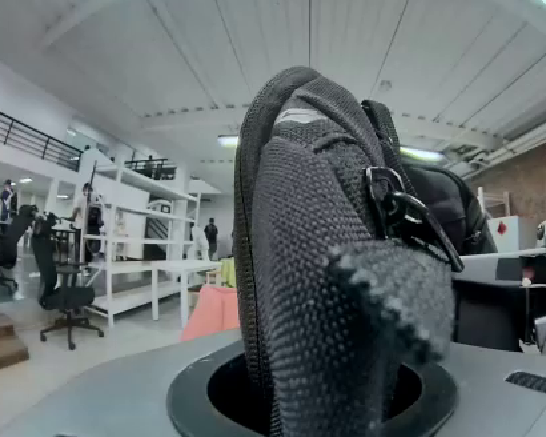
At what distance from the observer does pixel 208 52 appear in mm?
1704

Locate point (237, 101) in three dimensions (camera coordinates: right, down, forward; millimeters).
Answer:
(-503, -1544, 2507)

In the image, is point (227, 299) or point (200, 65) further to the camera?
point (200, 65)

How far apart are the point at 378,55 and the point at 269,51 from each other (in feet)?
3.455

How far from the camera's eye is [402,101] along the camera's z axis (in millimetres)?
1997

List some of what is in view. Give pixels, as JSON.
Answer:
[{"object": "mesh shoulder strap", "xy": [328, 337]}]

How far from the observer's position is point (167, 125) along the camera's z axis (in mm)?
2839

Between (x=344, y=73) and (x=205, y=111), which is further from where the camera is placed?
(x=205, y=111)

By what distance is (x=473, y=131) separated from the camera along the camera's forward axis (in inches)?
79.89

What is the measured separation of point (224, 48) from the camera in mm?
1652

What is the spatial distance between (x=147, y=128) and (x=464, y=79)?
14.168ft

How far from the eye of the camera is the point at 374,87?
188.9 centimetres

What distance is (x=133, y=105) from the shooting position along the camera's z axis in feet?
8.436

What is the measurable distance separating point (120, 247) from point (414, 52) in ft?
24.157

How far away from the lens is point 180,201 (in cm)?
419.2

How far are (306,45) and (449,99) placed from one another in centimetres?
182.3

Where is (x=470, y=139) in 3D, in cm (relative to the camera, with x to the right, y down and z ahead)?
(289.6, -123.9, 205.1)

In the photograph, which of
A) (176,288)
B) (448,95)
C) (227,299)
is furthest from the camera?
(176,288)
